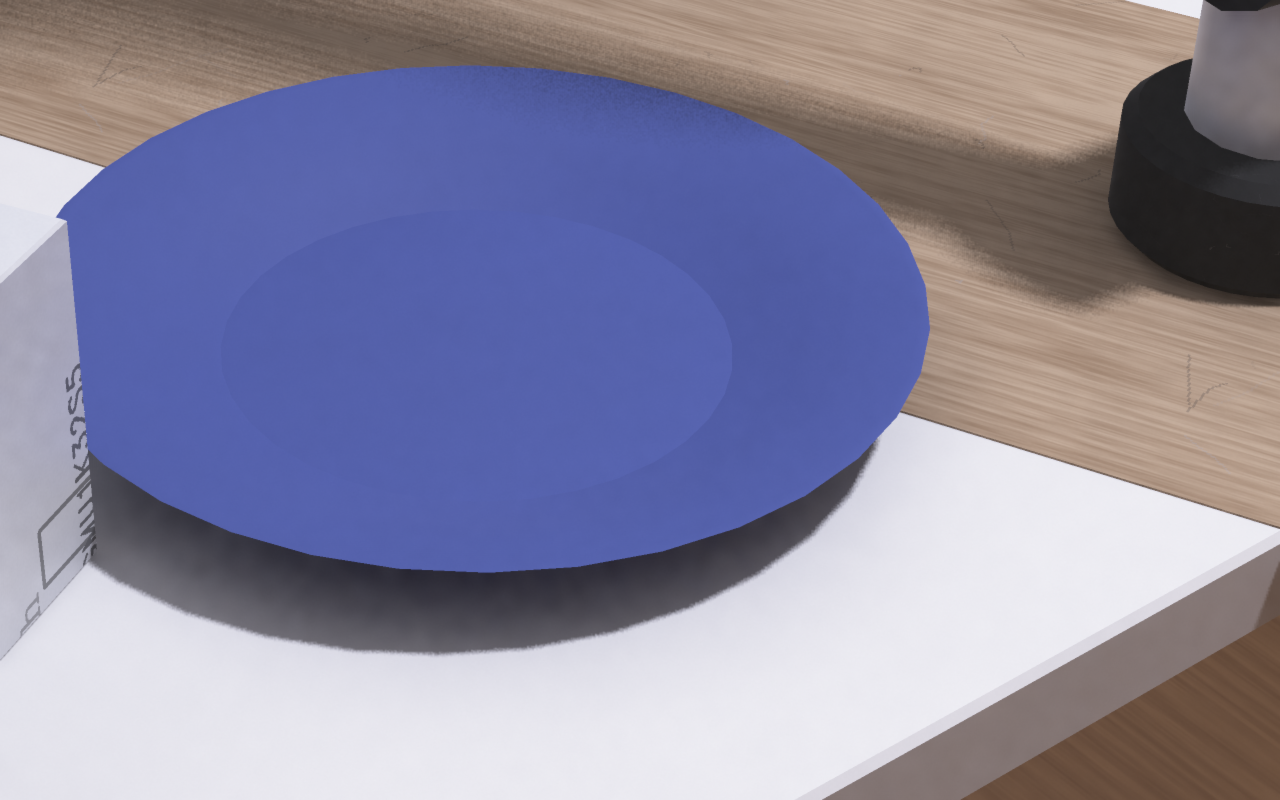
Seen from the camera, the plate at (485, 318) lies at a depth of 74.0cm.
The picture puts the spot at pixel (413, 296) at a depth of 74.7cm.
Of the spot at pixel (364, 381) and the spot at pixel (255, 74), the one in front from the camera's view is the spot at pixel (364, 381).
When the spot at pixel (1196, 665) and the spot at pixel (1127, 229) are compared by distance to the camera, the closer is the spot at pixel (1127, 229).
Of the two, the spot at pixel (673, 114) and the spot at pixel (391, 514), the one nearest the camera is the spot at pixel (391, 514).
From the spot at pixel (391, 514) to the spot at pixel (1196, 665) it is 110.0cm.
